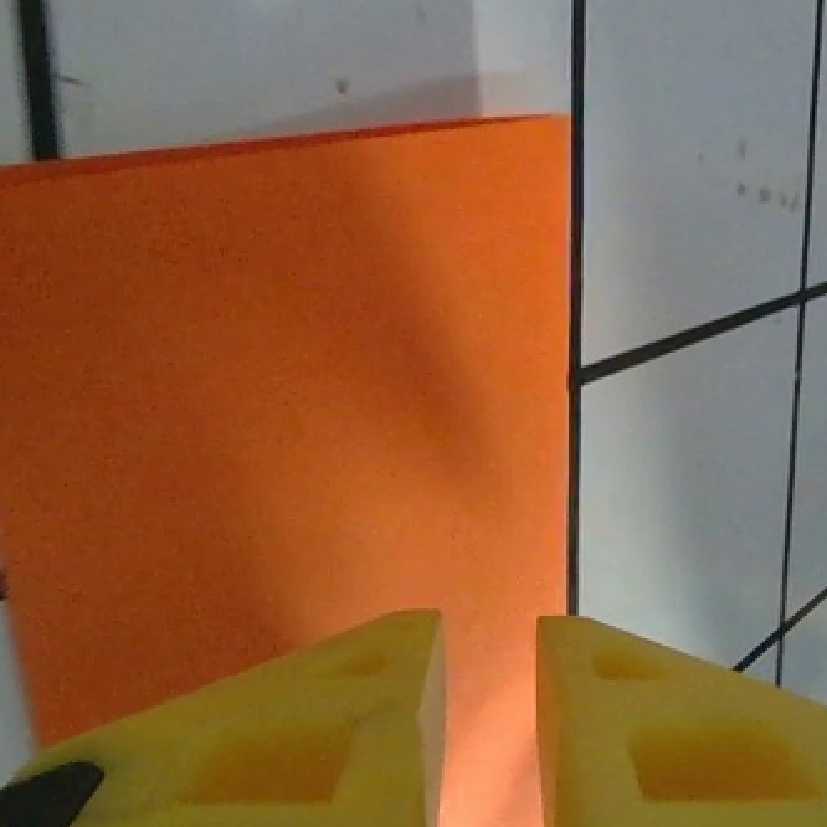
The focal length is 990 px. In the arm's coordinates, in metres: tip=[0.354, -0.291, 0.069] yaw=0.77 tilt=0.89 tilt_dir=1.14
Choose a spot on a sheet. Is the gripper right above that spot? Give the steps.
Sheet: pixel (266, 425)
Spot straight below the gripper: (187, 522)
Error right in the picture ≈ 0.012 m
Error up in the picture ≈ 0.011 m
Picture right, in the arm's axes = (cos(yaw), sin(yaw)) = (cos(0.77), sin(0.77)) = (0.718, 0.696)
Picture up, in the arm's axes = (-sin(yaw), cos(yaw)) = (-0.696, 0.718)
Move = error right × picture right + error up × picture up = 0.012 × (0.718, 0.696) + 0.011 × (-0.696, 0.718) = (0.001, 0.016) m
Target = tip + move = (0.354, -0.291) + (0.001, 0.016) = (0.355, -0.275) m
Distance to move = √(0.001² + 0.016²) = 0.016 m
Lined up (within 0.02 m)? 0.016 < 0.02, so yes
